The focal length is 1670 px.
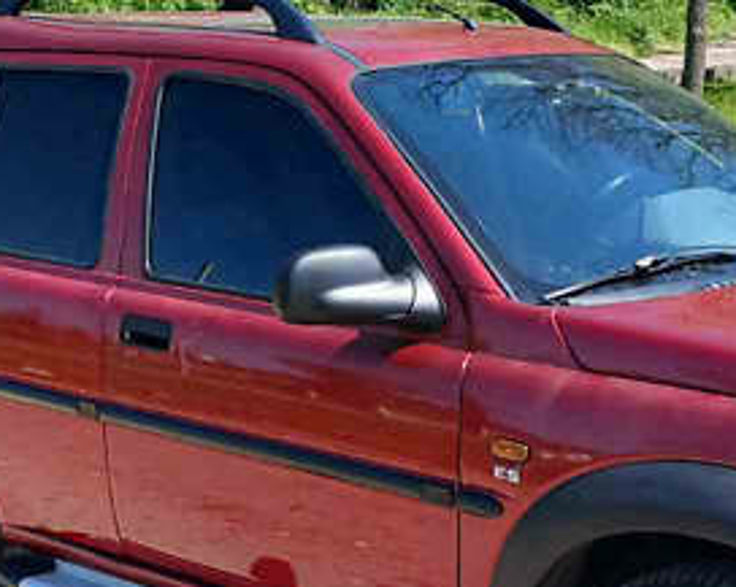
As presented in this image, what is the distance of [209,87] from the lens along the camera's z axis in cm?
427

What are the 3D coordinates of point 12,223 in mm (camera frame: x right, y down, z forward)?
(-996, -197, 4630)

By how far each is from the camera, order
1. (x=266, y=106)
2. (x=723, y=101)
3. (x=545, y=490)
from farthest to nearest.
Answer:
1. (x=723, y=101)
2. (x=266, y=106)
3. (x=545, y=490)

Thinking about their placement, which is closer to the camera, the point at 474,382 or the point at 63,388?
the point at 474,382

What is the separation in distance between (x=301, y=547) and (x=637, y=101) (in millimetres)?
1515

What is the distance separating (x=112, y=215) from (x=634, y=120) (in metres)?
1.38

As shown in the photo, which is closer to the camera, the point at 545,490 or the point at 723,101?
the point at 545,490

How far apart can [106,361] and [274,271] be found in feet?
1.84

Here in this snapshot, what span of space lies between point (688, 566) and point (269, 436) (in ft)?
3.49

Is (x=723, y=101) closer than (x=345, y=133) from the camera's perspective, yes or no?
No

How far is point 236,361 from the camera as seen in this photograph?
3978 mm

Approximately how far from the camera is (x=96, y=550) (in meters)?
4.50

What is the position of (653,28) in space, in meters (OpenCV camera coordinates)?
(6.11, -5.69, 36.26)

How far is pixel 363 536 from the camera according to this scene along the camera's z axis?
3797 millimetres

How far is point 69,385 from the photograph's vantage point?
438cm

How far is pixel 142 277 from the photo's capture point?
4.26m

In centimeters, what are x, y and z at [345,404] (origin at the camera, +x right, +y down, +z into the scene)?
(-5, 25, 377)

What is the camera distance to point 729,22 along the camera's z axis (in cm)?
4322

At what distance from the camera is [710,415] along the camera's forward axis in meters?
3.28

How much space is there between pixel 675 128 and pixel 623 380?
3.94ft

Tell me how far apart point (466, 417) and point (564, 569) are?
1.23 ft

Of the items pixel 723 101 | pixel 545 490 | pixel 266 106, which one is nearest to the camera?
pixel 545 490

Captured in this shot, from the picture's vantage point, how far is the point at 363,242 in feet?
12.7
